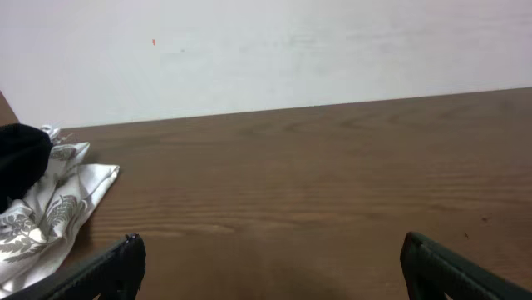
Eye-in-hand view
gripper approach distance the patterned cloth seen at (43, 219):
17.9 centimetres
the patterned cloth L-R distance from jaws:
26.9 centimetres left
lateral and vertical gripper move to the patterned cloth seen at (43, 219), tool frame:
26.9 centimetres left, then 14.3 centimetres down
